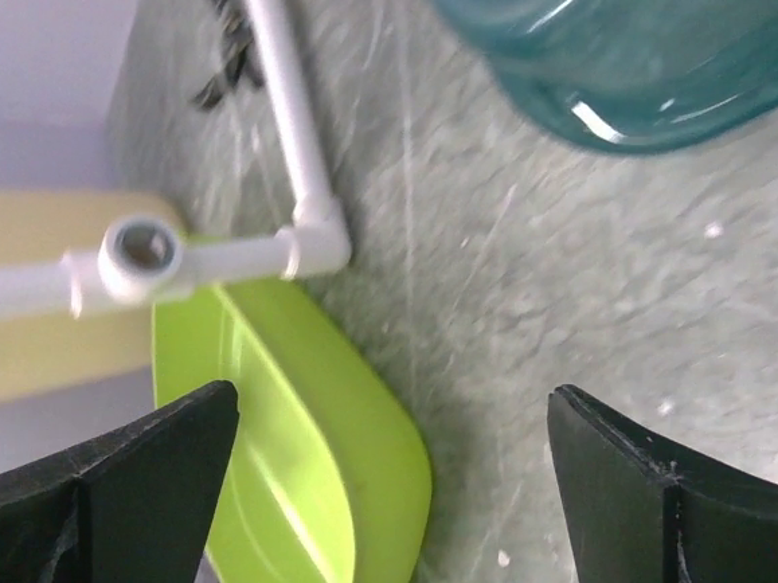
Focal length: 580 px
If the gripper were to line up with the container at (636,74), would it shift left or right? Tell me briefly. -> The container at (636,74) lies to the gripper's right.
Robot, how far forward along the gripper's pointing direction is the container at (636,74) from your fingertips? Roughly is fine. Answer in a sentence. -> Along where the gripper points, the separation between its tips and the container at (636,74) is 138 millimeters.
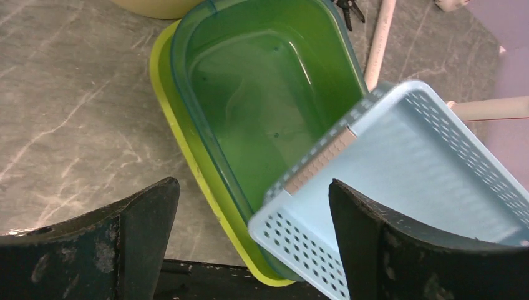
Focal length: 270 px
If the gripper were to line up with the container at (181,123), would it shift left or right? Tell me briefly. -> The container at (181,123) lies to the gripper's left.
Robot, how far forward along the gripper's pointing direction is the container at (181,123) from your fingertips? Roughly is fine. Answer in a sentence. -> Along where the gripper points, the separation between its tips and the container at (181,123) is 120 millimeters.
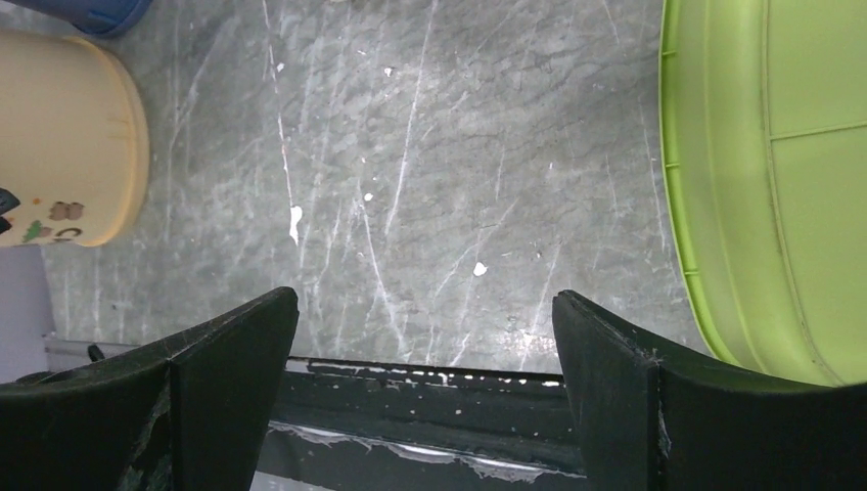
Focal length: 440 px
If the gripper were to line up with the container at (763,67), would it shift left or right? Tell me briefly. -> The container at (763,67) lies to the gripper's right.
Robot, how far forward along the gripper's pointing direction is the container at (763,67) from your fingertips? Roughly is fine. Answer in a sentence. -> Along where the gripper points, the separation between its tips and the container at (763,67) is 69 millimeters.
